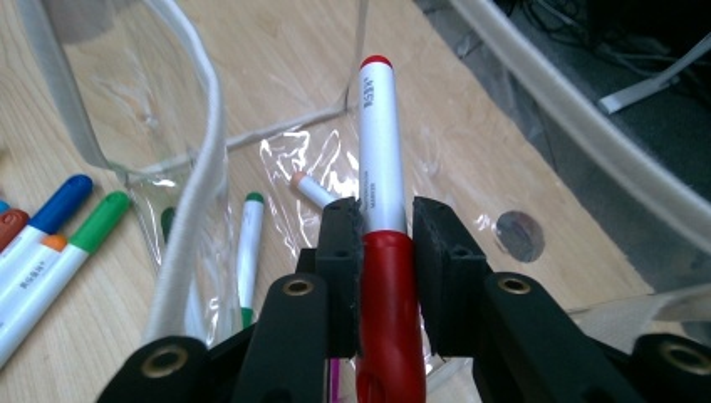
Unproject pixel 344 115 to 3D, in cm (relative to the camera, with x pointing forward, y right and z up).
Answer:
(34.8, -0.9, 8.4)

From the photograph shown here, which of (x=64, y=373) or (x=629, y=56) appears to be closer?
(x=64, y=373)

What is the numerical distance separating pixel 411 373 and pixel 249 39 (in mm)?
368

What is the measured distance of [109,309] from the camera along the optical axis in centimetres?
24.3

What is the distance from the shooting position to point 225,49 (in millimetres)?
354

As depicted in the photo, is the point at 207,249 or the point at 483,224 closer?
the point at 207,249

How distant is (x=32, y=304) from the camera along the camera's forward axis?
22.4 centimetres

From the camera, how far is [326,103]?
351mm

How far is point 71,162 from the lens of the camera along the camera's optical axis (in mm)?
279

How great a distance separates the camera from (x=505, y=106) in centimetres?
39.8

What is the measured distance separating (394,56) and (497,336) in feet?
1.245

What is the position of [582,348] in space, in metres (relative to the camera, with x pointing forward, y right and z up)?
(0.055, 0.035, -0.022)

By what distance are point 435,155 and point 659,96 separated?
1.715 metres

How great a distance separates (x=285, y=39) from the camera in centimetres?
37.5

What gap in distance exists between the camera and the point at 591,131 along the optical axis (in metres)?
0.106

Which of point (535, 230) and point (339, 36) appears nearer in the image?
point (535, 230)

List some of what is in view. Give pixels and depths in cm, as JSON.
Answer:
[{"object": "red marker", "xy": [383, 252], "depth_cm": 10.1}]
